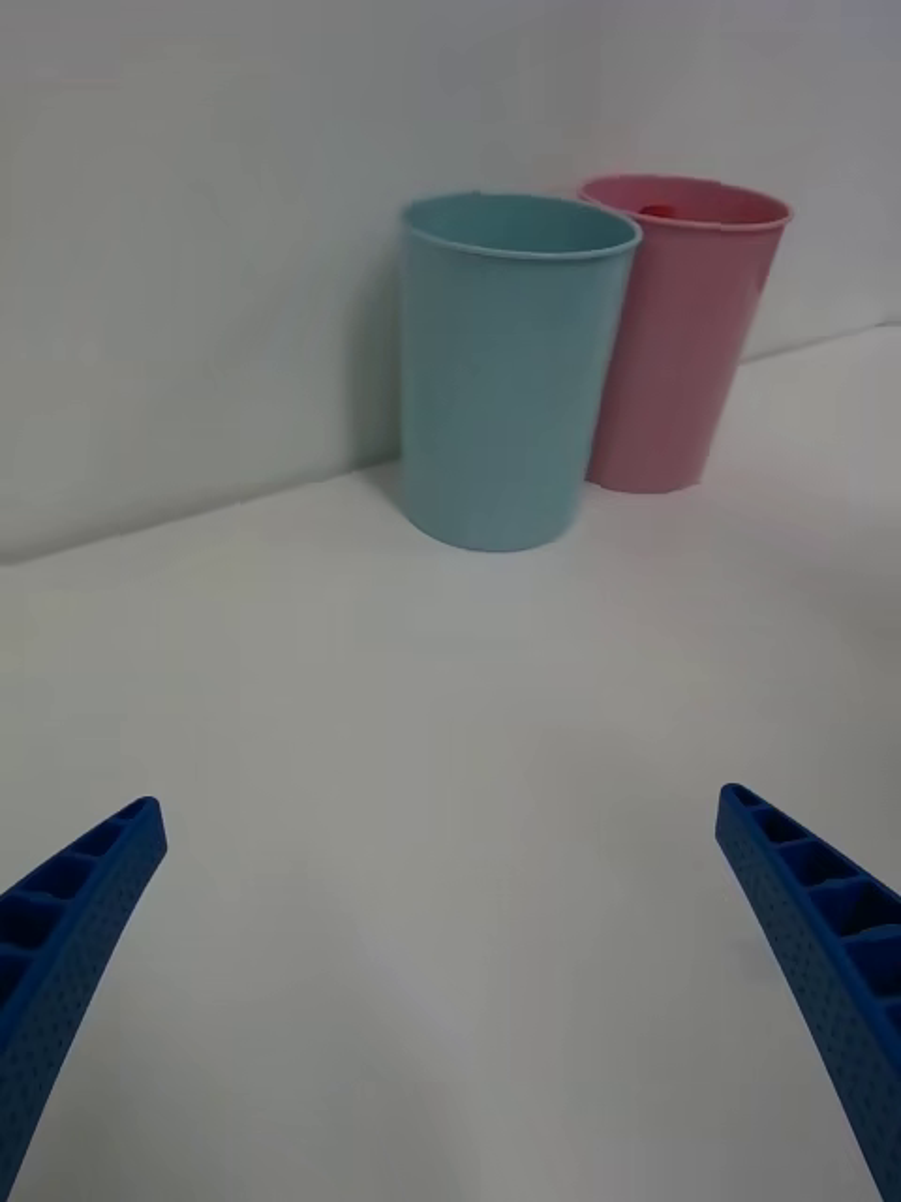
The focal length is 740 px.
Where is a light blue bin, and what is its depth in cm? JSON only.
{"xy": [507, 335], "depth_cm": 45.5}
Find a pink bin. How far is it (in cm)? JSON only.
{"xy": [699, 273], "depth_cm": 51.7}
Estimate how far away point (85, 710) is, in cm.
42.7
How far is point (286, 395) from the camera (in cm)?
58.1
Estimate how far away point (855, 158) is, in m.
0.773
